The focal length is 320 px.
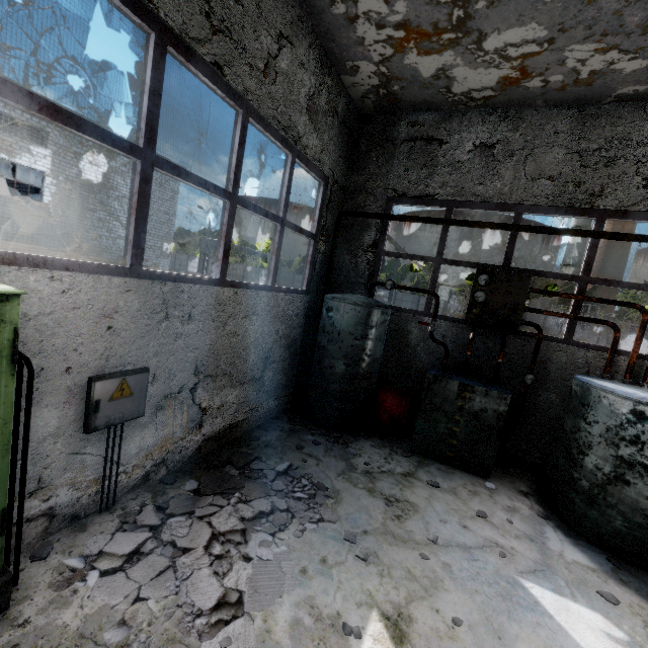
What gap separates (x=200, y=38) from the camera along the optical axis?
3492 mm

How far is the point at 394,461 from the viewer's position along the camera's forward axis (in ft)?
19.3

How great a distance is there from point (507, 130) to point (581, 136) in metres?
1.23

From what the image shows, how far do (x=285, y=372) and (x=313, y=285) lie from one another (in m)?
2.00

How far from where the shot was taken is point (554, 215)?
6.11 metres

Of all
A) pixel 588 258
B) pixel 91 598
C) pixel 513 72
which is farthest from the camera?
pixel 588 258

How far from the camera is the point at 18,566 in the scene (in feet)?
8.75

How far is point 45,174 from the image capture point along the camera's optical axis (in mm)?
21344

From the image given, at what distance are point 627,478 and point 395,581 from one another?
11.4 feet

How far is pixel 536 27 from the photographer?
14.8 feet

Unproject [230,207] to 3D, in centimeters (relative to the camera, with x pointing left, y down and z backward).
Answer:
(129, -161, -446)

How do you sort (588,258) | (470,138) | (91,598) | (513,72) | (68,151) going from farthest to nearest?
(68,151) > (470,138) > (588,258) > (513,72) > (91,598)

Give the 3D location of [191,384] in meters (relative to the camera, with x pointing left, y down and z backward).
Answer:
(1.82, 0.83, -4.46)

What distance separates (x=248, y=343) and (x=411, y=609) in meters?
3.97

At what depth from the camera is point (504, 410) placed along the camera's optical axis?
5.62 metres

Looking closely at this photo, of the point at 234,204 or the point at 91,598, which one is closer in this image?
the point at 91,598

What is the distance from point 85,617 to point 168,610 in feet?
1.99

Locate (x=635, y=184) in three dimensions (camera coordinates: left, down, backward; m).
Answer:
(-5.36, -2.40, -5.58)

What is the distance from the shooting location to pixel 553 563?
405 cm

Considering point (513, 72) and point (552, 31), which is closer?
point (552, 31)

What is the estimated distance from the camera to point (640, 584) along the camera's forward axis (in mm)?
3969

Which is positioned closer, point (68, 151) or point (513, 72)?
point (513, 72)

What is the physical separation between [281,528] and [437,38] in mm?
7257
